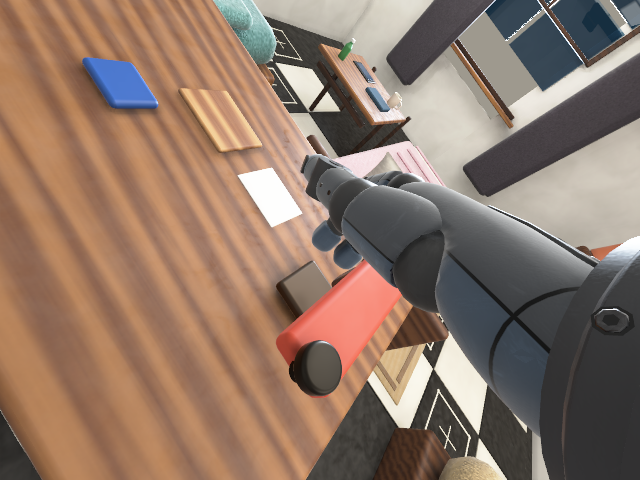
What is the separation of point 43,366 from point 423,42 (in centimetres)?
393.4

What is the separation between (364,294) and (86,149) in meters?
0.46

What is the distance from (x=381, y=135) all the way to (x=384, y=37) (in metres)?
1.39

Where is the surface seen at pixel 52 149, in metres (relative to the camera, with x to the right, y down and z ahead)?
(-0.374, -0.127, 0.372)

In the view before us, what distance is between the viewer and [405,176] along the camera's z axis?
0.11 m

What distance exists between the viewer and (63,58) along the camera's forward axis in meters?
0.44

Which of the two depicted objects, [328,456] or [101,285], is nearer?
[101,285]

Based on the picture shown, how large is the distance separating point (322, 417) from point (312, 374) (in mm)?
330

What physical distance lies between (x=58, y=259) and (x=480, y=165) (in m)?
3.69

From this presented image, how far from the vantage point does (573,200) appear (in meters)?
2.91

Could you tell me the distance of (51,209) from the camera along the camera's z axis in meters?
0.34

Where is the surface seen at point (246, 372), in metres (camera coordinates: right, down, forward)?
(-0.110, 0.198, 0.398)

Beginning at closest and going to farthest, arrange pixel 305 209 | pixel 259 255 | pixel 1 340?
pixel 1 340
pixel 259 255
pixel 305 209

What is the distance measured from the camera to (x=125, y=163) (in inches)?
16.71

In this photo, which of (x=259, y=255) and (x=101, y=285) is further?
(x=259, y=255)

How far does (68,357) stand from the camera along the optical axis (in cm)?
29.5

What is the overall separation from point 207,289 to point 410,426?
165.6 cm

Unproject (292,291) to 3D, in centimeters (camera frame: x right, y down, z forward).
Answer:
(-4.8, 9.0, 46.4)

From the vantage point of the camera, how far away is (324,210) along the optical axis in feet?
2.21

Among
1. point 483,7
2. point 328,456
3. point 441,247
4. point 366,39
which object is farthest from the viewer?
point 366,39

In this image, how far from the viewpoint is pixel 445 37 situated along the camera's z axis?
2906 mm

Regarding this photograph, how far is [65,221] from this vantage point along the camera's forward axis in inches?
13.62

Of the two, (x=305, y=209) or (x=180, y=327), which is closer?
(x=180, y=327)
